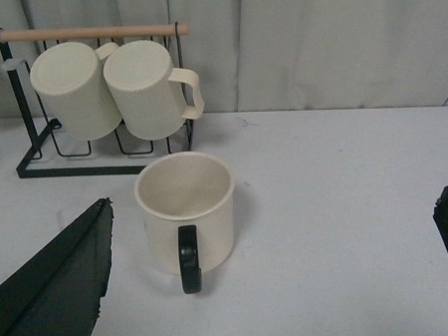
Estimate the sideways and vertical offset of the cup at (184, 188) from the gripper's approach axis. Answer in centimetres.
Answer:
5.6 centimetres left, 22.7 centimetres down
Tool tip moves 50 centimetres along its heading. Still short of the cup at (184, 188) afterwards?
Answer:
no
